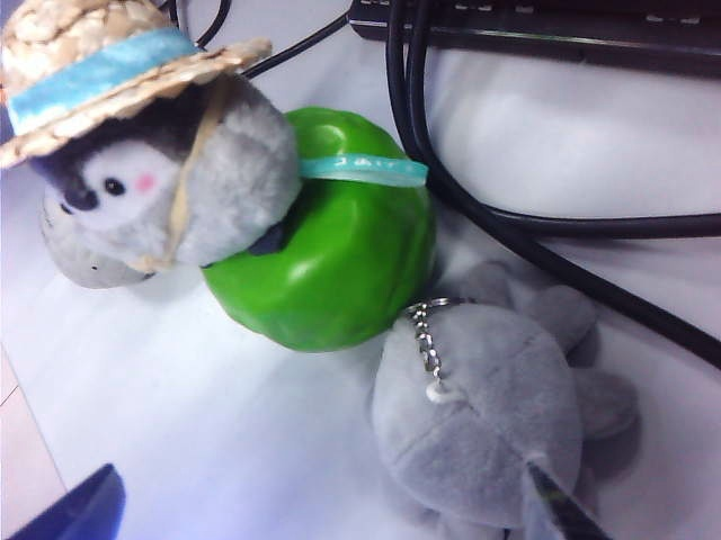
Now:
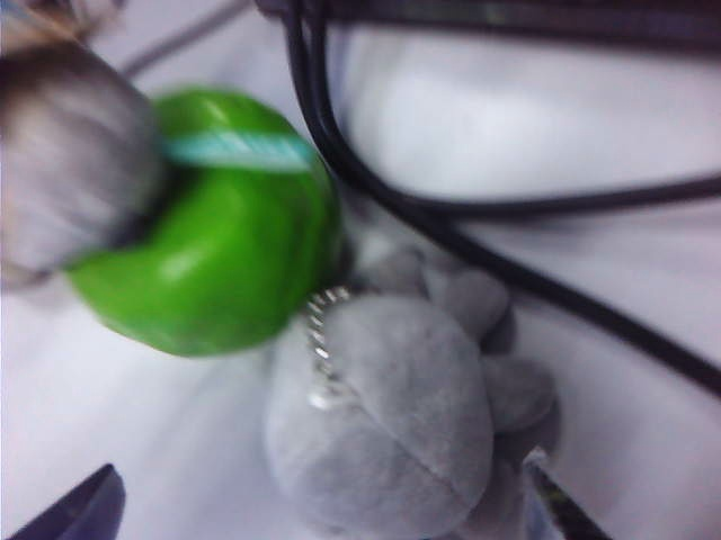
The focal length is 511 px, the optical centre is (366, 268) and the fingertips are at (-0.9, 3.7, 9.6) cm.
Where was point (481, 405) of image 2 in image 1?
[574, 411]
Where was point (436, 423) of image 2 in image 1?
[535, 423]
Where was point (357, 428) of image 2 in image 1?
[464, 422]
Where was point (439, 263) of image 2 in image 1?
[526, 278]
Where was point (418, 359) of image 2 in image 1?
[518, 365]
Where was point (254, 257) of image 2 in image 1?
[367, 263]
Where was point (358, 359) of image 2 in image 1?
[464, 361]
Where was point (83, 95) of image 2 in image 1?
[254, 121]
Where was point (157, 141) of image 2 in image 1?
[299, 159]
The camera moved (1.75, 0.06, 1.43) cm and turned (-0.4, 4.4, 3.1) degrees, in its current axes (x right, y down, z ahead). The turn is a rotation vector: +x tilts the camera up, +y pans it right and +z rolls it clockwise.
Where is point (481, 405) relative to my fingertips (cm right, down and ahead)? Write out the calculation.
Match in image 1: (574, 411)
Lens distortion: small
With the camera's turn undone = (574, 411) rotated by (0.4, -4.4, -3.1) degrees = (536, 393)
Shift in x = 536 - 481 = 55 px
Pixels from centre = 536 - 366 = 170 px
Depth = (focal length * move right - pixels from centre * move ahead) / shift = (511 * 1.75 - 170 * 1.43) / 55 = (894.25 - 243.1) / 55 = 651.15 / 55 = 11.8 cm
Right of the camera = (x - centre x) * depth / focal length = (481 - 366) * 11.8 / 511 = 2.7 cm
Down from the camera = (y - centre y) * depth / focal length = (405 - 268) * 11.8 / 511 = 3.2 cm
From the fingertips = (right, down, depth) - fingertips = (2.7, 3.2, 11.8) - (-0.9, 3.7, 9.6) = (3.6, -0.5, 2.2) cm
If I closed now, would that point be between the fingertips? no
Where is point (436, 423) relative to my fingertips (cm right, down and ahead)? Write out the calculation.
Match in image 1: (535, 423)
Lens distortion: small
With the camera's turn undone = (535, 423) rotated by (0.4, -4.4, -3.1) degrees = (500, 408)
Shift in x = 500 - 436 = 64 px
Pixels from centre = 500 - 366 = 134 px
Depth = (focal length * move right - pixels from centre * move ahead) / shift = (511 * 1.75 - 134 * 1.43) / 64 = (894.25 - 191.62) / 64 = 702.63 / 64 = 11.0 cm
Right of the camera = (x - centre x) * depth / focal length = (436 - 366) * 11.0 / 511 = 1.5 cm
Down from the camera = (y - centre y) * depth / focal length = (423 - 268) * 11.0 / 511 = 3.3 cm
From the fingertips = (right, down, depth) - fingertips = (1.5, 3.3, 11.0) - (-0.9, 3.7, 9.6) = (2.4, -0.4, 1.4) cm
If I closed now, would that point be between the fingertips? maybe
